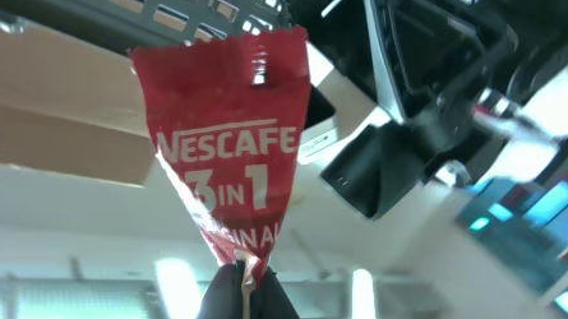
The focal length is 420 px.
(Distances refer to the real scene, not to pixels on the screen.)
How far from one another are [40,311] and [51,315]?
0.052 meters

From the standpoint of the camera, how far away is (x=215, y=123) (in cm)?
8.6

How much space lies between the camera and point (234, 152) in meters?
0.086

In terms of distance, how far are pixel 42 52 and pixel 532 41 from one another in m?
0.681

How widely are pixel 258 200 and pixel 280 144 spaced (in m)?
0.013

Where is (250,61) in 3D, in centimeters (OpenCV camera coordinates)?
(-0.7, -2.1, 8.6)

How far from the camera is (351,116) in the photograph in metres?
0.267

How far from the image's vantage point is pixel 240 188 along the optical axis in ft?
0.285

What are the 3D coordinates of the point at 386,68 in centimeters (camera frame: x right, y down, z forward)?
(4.7, -4.3, 19.5)

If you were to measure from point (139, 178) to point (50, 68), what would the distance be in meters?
0.310

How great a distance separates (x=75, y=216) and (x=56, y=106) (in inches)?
55.03

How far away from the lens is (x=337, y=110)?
264 mm

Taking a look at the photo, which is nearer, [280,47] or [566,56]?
[280,47]

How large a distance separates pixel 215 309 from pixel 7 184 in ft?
6.502

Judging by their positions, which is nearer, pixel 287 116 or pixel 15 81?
pixel 287 116

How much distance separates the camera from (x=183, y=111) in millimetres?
86

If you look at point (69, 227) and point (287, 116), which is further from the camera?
point (69, 227)

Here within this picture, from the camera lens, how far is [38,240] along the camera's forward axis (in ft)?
6.170

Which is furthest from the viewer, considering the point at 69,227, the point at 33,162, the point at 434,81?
the point at 69,227

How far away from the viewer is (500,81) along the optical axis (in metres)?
0.318

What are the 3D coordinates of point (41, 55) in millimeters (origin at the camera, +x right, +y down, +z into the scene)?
(-408, -174, 650)

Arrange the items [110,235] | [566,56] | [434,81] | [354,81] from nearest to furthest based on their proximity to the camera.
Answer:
[434,81] < [354,81] < [566,56] < [110,235]

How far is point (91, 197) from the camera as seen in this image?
193.4cm
